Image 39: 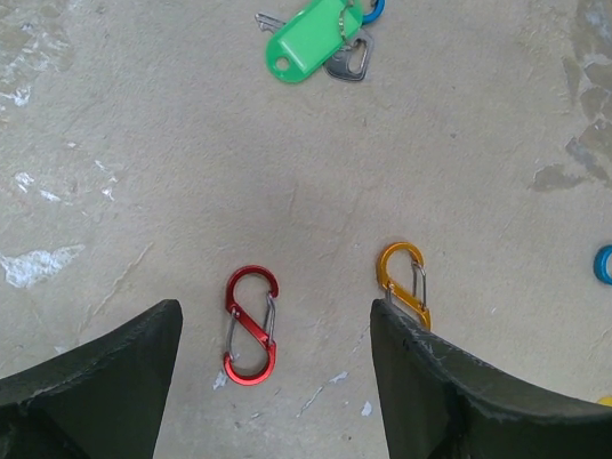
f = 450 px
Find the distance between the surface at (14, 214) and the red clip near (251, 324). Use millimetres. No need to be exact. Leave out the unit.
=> 102
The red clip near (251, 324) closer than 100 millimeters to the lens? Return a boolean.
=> False
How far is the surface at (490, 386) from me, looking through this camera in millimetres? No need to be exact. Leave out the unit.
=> 78
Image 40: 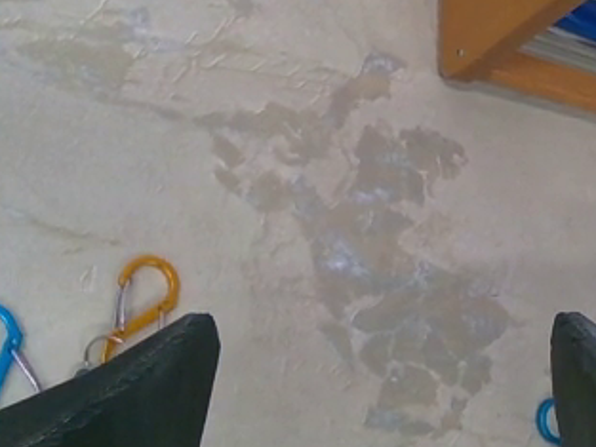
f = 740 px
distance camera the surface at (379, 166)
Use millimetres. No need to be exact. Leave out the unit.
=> 349
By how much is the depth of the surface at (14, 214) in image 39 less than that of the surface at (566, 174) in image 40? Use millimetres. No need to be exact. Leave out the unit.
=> 223
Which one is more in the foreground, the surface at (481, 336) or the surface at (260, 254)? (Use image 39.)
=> surface at (260, 254)
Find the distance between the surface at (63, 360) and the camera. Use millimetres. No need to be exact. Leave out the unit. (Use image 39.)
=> 90
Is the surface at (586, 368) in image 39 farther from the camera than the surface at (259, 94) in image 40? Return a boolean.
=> False
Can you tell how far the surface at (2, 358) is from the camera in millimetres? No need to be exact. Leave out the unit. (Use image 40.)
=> 275
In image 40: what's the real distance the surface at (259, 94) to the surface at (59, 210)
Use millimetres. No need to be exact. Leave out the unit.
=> 98
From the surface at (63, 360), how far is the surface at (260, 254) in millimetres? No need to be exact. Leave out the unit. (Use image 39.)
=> 107
